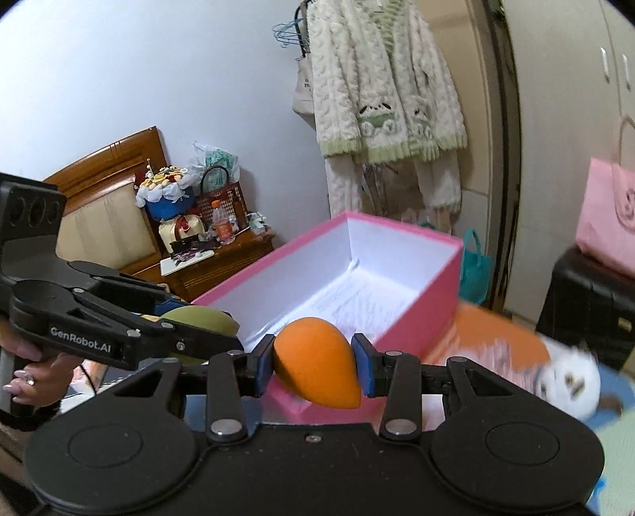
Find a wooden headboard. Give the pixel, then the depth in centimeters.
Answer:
[99, 199], 98.7 centimeters

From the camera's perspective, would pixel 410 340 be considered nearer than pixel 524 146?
Yes

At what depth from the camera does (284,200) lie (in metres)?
1.485

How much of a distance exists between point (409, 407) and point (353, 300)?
0.387 meters

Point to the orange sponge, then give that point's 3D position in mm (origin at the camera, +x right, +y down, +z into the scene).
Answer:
(316, 365), at (1, 38, 120)

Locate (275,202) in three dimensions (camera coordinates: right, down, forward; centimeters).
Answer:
(-18.9, -37.0, 146.6)

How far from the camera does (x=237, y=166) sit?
4.017 ft

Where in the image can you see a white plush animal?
[572, 381]

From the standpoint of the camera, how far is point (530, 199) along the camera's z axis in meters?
0.754

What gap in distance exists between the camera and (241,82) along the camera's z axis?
1.132 meters

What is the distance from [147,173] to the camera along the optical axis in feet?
3.402

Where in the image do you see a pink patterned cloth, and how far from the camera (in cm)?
(500, 357), 25.1 cm

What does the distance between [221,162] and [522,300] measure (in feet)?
4.422

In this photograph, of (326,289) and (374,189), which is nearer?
(326,289)

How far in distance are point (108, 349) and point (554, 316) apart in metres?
0.952

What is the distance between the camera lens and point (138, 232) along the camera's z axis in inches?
42.07

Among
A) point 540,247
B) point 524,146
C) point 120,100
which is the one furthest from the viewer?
point 120,100

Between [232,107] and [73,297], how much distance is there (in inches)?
52.75

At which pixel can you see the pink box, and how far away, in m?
(453, 262), 0.317 m

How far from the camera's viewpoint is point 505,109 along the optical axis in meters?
0.528

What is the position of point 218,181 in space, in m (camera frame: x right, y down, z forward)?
(-0.404, -0.408, 1.190)

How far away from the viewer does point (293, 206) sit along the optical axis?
4.971ft
